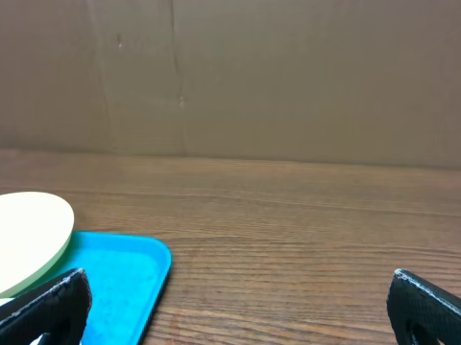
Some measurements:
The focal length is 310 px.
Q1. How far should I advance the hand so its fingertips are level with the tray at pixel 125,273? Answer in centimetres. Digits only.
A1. 19.3

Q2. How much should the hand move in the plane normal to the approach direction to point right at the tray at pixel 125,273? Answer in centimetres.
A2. 12.5 left, 17.5 down

